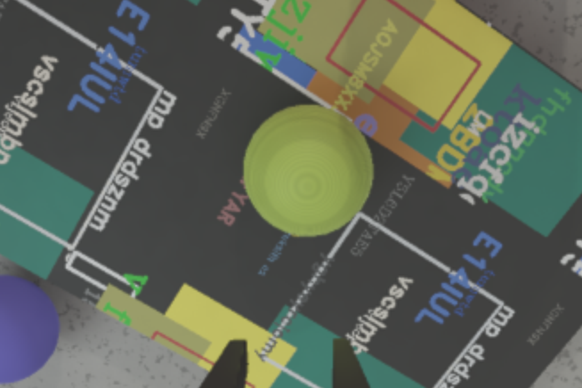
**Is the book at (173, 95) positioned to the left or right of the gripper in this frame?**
left

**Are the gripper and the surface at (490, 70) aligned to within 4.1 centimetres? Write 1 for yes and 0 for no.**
0

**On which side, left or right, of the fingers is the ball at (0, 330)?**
left

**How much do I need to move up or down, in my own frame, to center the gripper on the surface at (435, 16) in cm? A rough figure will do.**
up by 4 centimetres

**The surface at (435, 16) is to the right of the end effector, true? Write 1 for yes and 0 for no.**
1

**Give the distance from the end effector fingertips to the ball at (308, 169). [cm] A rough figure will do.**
9 centimetres

